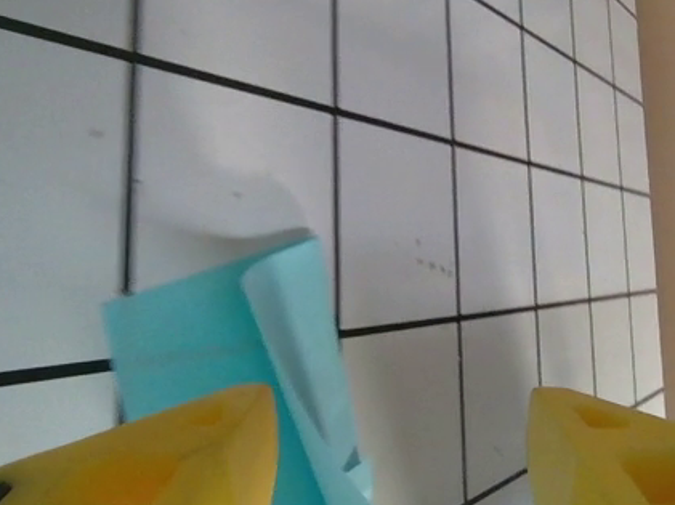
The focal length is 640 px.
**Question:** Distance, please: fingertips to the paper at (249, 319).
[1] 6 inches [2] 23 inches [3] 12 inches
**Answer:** [1] 6 inches

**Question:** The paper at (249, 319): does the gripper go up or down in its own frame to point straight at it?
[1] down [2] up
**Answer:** [1] down

